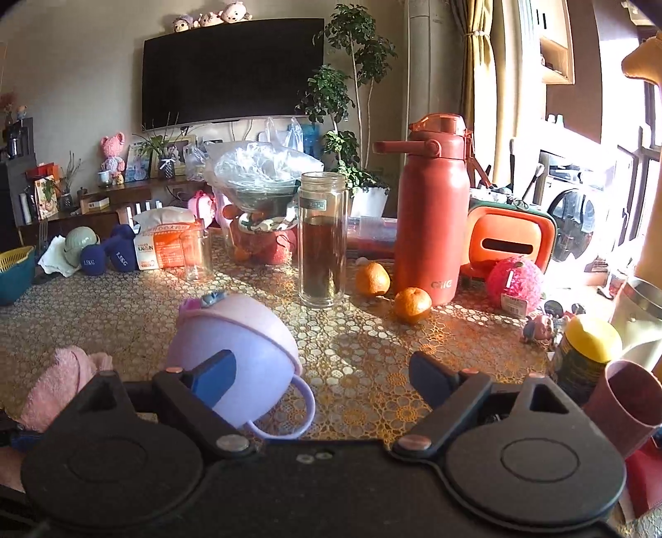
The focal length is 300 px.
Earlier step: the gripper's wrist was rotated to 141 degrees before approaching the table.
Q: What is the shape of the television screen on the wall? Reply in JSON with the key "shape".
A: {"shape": "rectangle"}
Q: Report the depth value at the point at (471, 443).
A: 0.051 m.
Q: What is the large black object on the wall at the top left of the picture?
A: It is a flat-screen television.
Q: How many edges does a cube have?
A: A cube has 12 edges.
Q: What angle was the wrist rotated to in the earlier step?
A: The wrist was rotated to 141 degrees.
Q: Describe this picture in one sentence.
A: A robot gripper faces a cluttered table with a patterned cover, holding bottles, cups, fruit and other household items, in a living room with a television and a tall plant.
